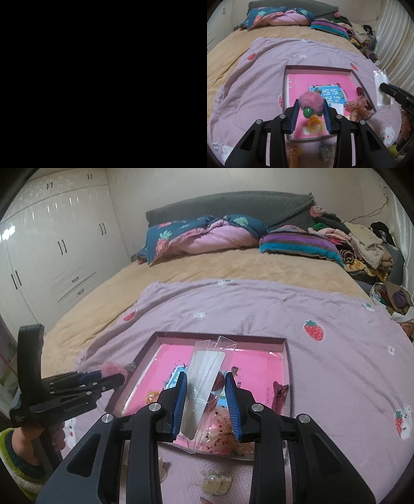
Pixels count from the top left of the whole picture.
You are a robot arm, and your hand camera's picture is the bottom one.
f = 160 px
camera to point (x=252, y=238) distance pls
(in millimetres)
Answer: 971 millimetres
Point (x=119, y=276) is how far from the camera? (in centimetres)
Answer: 117.5 centimetres
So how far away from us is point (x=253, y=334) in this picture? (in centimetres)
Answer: 35.7 centimetres
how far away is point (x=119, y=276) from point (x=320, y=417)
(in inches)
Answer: 60.0 inches
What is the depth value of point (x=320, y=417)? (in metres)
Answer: 0.185 metres
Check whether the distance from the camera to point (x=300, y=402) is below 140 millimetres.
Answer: Nope
